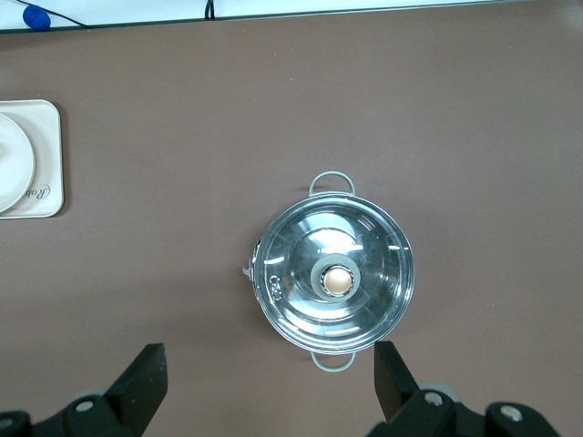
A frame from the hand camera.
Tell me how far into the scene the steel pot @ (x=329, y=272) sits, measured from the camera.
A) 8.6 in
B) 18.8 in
B)
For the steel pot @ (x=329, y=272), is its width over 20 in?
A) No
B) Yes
A)
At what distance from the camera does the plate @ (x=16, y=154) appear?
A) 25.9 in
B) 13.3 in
A)
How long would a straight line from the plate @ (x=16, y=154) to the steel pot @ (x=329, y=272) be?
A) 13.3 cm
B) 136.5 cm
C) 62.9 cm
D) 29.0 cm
C)
